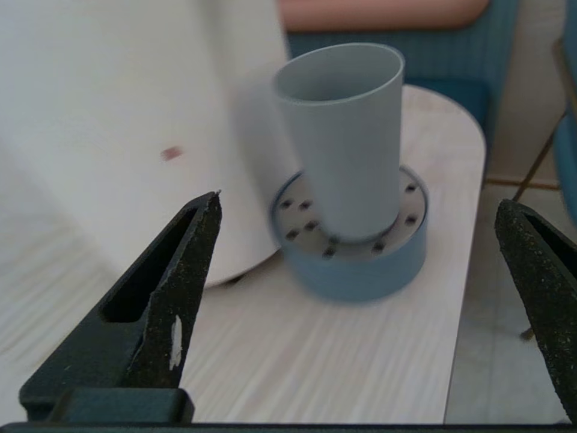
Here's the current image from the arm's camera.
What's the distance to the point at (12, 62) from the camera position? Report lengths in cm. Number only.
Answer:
22.0
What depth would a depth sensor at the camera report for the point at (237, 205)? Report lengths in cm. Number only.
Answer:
29.9
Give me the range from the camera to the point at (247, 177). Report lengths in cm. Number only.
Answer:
29.1
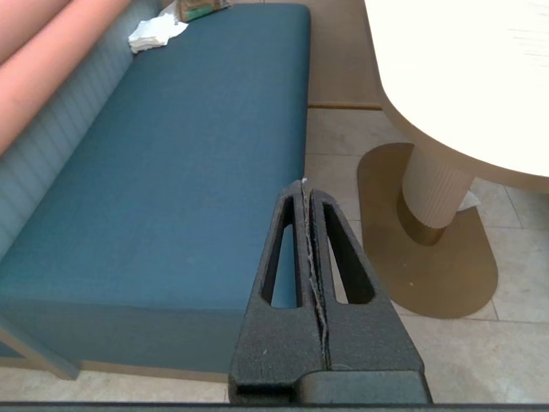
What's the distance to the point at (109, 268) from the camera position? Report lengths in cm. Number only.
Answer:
60.9
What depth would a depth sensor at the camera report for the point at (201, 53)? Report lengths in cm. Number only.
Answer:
109.2
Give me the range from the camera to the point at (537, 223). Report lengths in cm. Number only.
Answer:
128.8
